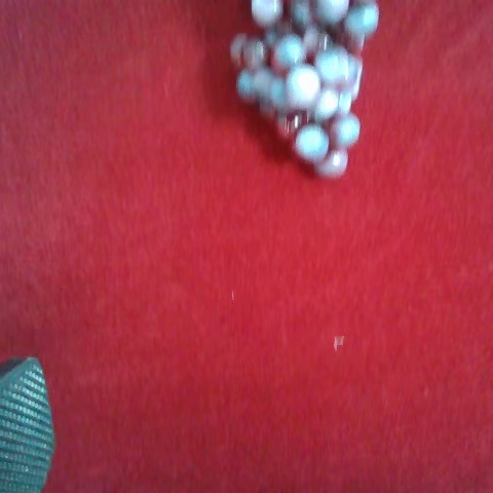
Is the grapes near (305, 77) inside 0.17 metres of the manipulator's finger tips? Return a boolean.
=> False
